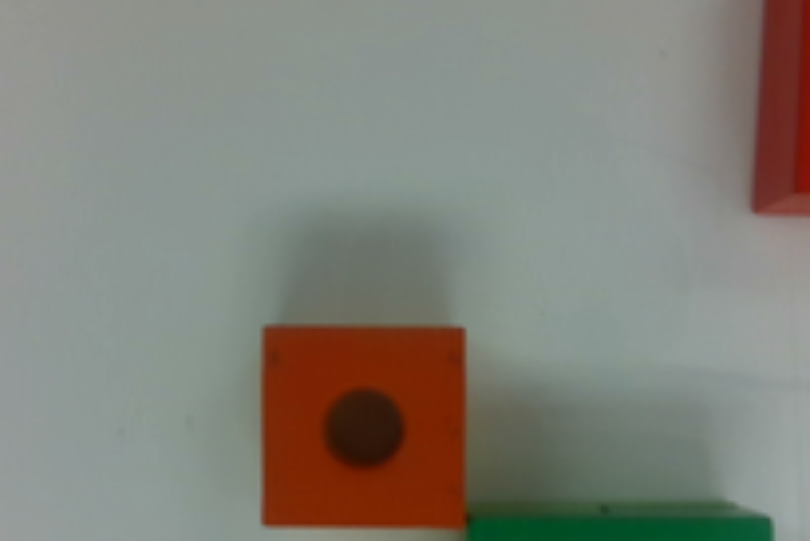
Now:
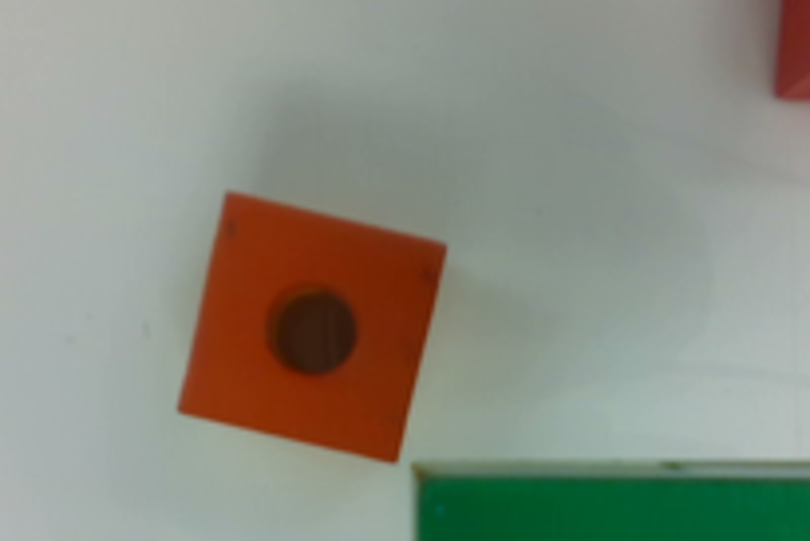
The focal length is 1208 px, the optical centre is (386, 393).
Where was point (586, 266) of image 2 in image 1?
[595, 357]
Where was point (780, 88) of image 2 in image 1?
[757, 206]
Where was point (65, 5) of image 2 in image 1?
[137, 136]
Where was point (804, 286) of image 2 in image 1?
[785, 373]
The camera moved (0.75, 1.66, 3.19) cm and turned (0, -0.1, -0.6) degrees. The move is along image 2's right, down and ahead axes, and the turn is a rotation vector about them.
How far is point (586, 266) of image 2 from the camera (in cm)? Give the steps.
In image 1: (595, 357)
Lens distortion: small
Without the rotation = (595, 357) rotated by (0, 0.1, 0.6) degrees = (598, 359)
Disparity in y = 359 − 266 = 93 px
Pixels from centre = 359 − 393 = -34 px
Depth = (focal length × move down − pixels from centre × move ahead) ÷ disparity = (1208 × 1.66 − (-34) × 3.19) ÷ 93 = (2005.28 − (-108.46)) ÷ 93 = 2113.74 ÷ 93 = 22.7 cm
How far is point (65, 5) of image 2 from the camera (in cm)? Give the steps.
In image 1: (137, 136)
Lens distortion: small
Without the rotation = (137, 136) rotated by (0, 0.1, 0.6) degrees = (142, 134)
Disparity in y = 134 − 5 = 129 px
Pixels from centre = 134 − 393 = -259 px
Depth = (focal length × move down − pixels from centre × move ahead) ÷ disparity = (1208 × 1.66 − (-259) × 3.19) ÷ 129 = (2005.28 − (-826.21)) ÷ 129 = 2831.49 ÷ 129 = 21.9 cm
